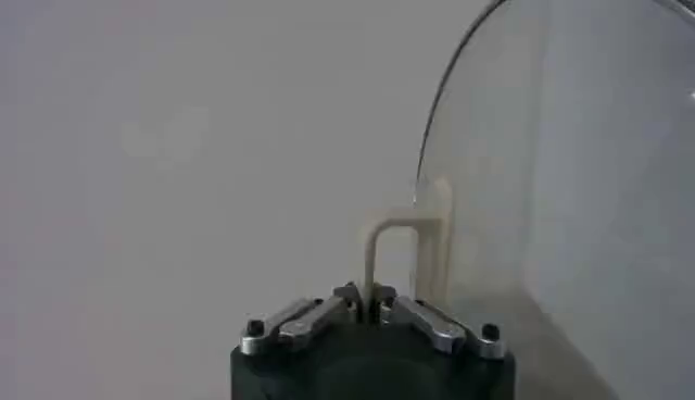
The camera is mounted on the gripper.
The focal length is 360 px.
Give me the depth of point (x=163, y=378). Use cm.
Its depth is about 75.6 centimeters.
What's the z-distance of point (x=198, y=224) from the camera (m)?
0.622 meters, roughly.
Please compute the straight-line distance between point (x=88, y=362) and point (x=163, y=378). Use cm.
It's about 16.6 centimeters.
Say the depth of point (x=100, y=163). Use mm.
That's 592 millimeters.
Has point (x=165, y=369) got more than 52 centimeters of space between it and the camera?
Yes.
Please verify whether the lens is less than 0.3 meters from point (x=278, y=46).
No.
